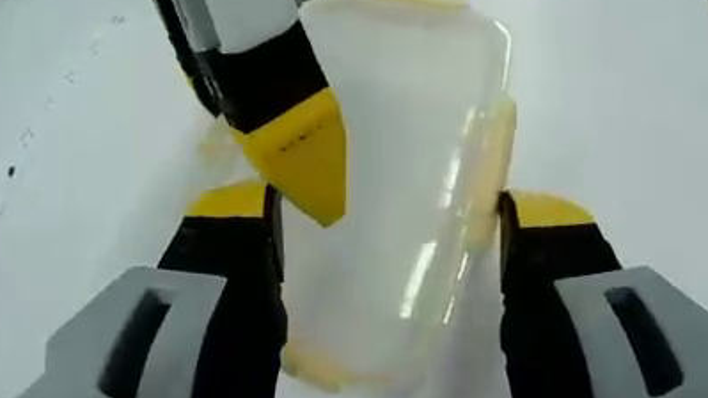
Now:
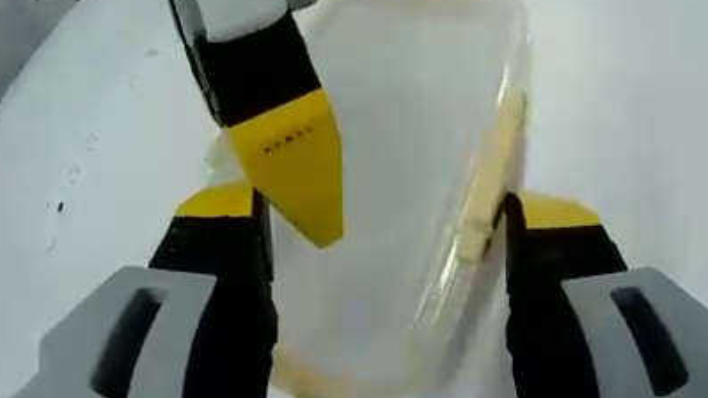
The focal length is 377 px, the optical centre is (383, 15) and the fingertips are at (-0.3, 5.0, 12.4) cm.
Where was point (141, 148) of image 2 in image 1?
[105, 117]
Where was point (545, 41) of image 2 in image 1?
[523, 66]
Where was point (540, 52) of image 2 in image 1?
[517, 75]
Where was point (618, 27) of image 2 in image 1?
[590, 62]
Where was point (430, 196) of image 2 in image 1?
[419, 194]
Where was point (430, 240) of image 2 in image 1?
[420, 235]
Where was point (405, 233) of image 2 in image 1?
[397, 226]
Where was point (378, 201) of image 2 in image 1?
[369, 195]
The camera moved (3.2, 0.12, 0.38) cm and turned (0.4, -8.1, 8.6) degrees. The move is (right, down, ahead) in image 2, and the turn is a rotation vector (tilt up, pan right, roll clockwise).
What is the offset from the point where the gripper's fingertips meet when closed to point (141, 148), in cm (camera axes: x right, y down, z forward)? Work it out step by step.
Match in image 1: (105, 117)
Lens distortion: too large to triangulate
Depth ≈ 26.2 cm
Right of the camera ≈ -20.9 cm
Down from the camera ≈ 11.5 cm
Offset = (right, down, depth) − fingertips = (-20.9, 11.5, 26.2) − (-0.3, 5.0, 12.4) = (-20.6, 6.5, 13.8) cm
Is that point where the fingertips would close? no
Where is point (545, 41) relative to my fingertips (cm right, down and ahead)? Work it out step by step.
Match in image 1: (523, 66)
Lens distortion: small
With the camera's turn undone = (523, 66) rotated by (-0.4, 8.1, -8.6) degrees = (594, 45)
Disparity in x = 594 − 545 = 49 px
Pixels from centre = 594 − 383 = 211 px
Depth = (focal length × move right − pixels from centre × move ahead) ÷ disparity = (377 × 3.2 − 211 × 0.38) ÷ 49 = (1206.4 − 80.18) ÷ 49 = 1126.22 ÷ 49 = 23.0 cm
Right of the camera ≈ 10.7 cm
Down from the camera ≈ 1.7 cm
Offset = (right, down, depth) − fingertips = (10.7, 1.7, 23.0) − (-0.3, 5.0, 12.4) = (11.0, -3.3, 10.6) cm
Is that point where the fingertips would close? no
